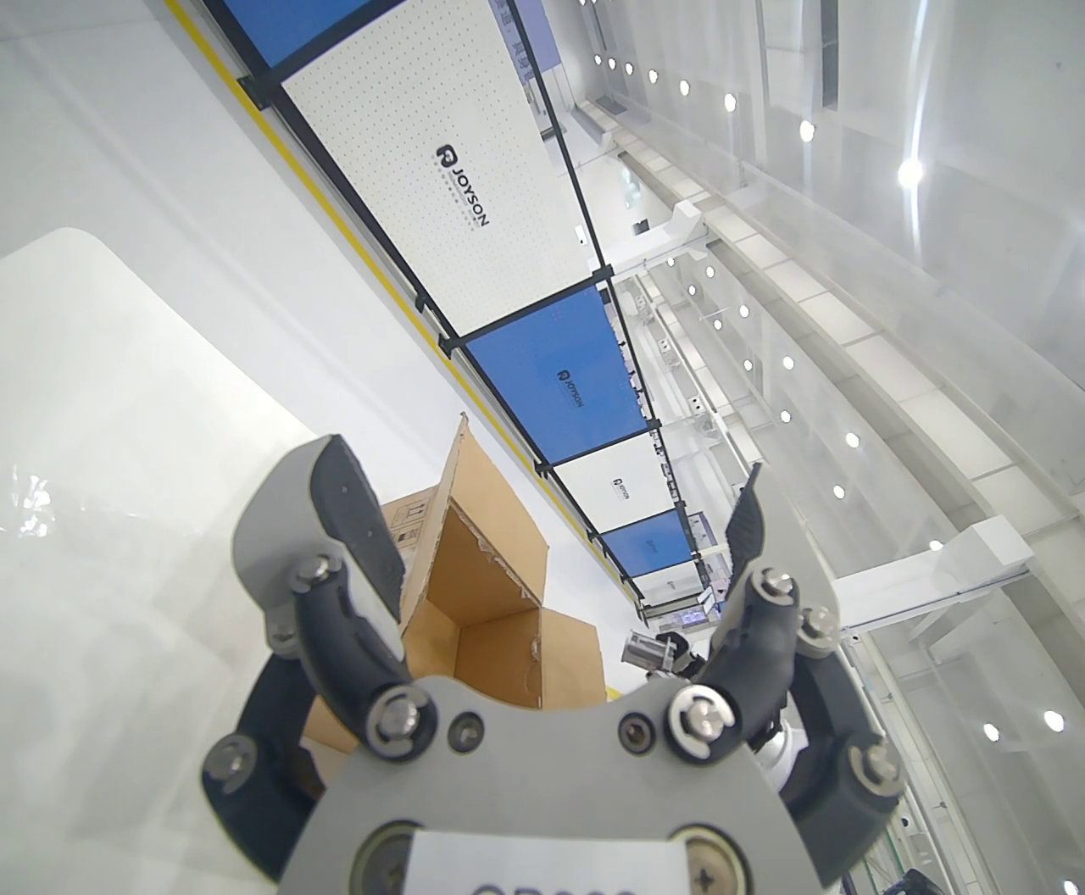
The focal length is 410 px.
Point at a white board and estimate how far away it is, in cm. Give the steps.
Position in the image: (484, 228)
Edges: (376, 216), (531, 115)
Size in pixels = sqrt((531 - 376)^2 + (216 - 115)^2) = 185 px
True size ≈ 91.3 cm
Depth = focal length * true size / size in pixels = 410 * 91.3 / 185 = 202.3 cm
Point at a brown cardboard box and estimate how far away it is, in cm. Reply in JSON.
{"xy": [476, 623], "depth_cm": 67.4}
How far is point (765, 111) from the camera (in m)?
5.262
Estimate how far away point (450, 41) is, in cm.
159.1
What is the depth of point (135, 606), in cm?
30.8
